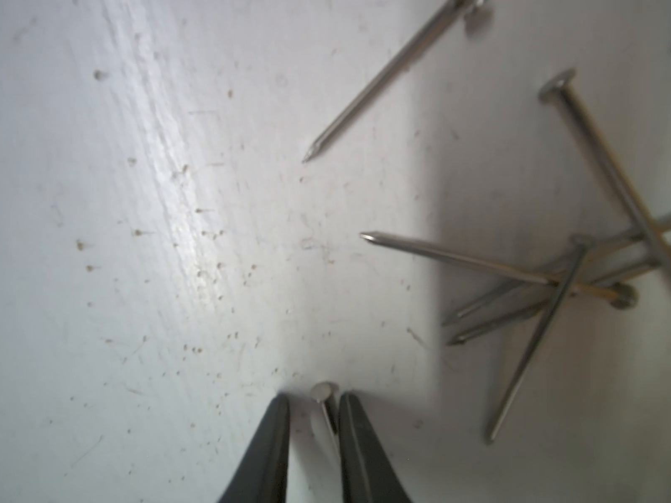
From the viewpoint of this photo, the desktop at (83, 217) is 6.7 cm away.
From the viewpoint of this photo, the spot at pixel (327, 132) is 6.6 cm away.
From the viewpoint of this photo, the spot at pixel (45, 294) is 7.2 cm away.
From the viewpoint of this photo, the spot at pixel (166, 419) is 8.7 cm away.
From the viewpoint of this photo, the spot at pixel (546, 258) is 8.1 cm away.
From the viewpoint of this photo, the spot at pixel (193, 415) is 8.8 cm away.
